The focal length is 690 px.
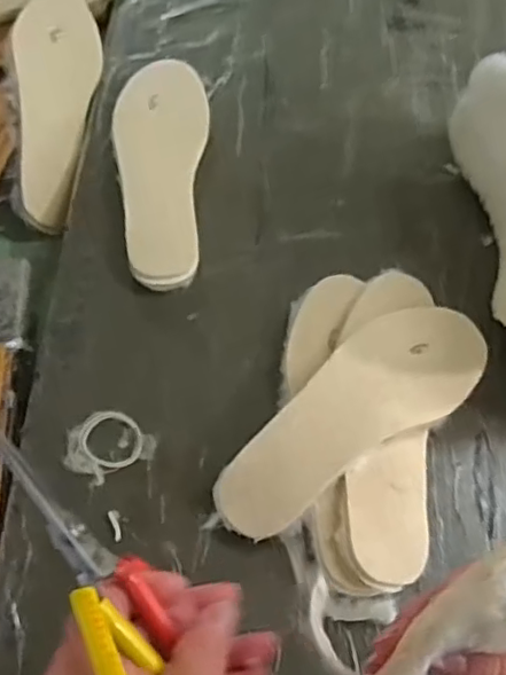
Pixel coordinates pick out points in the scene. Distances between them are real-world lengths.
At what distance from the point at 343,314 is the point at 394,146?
9.09 inches

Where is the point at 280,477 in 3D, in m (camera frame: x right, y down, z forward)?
(0.021, 0.108, 0.522)

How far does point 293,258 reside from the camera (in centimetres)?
66.8

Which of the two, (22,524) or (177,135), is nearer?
(22,524)

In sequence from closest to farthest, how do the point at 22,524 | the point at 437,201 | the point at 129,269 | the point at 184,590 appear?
1. the point at 184,590
2. the point at 22,524
3. the point at 129,269
4. the point at 437,201

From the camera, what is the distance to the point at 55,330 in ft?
2.008

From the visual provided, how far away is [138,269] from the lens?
0.637 metres

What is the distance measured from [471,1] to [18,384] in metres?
0.671

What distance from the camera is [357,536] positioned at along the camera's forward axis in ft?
1.638

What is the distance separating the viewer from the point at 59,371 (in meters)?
0.598

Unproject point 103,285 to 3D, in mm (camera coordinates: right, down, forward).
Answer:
(-138, -47, 635)

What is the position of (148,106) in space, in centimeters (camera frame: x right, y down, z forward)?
(-10.7, -23.4, 72.1)

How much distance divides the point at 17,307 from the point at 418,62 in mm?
506

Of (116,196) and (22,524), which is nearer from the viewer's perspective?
(22,524)

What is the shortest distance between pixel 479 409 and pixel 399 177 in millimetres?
262

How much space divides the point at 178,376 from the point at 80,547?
339 mm

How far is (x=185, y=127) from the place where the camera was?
28.28 inches

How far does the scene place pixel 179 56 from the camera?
79.4cm

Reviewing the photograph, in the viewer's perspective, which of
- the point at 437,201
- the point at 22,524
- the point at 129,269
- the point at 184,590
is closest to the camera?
the point at 184,590

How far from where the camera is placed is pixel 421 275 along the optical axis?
665 mm

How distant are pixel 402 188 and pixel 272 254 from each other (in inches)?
6.23

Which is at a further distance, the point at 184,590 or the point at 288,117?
the point at 288,117

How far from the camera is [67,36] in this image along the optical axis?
776 millimetres
